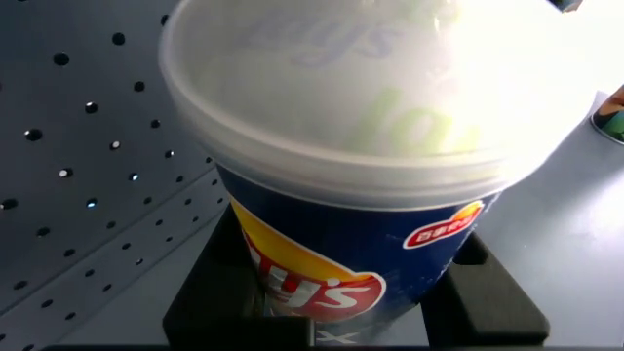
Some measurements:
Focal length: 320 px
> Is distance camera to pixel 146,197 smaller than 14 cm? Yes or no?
No
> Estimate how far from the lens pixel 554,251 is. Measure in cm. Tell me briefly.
From the viewpoint of this photo, pixel 554,251 is 25.2 cm away.
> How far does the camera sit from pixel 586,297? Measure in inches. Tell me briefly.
Pixel 586,297 is at a depth of 8.9 in.
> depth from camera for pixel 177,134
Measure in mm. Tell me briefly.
In camera coordinates, pixel 177,134 has a depth of 208 mm.
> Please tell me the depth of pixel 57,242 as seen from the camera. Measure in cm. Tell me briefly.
The z-distance from the camera to pixel 57,242 is 18.5 cm.
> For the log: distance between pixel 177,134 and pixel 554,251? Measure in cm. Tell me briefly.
The distance separating pixel 177,134 and pixel 554,251 is roughly 29.7 cm.
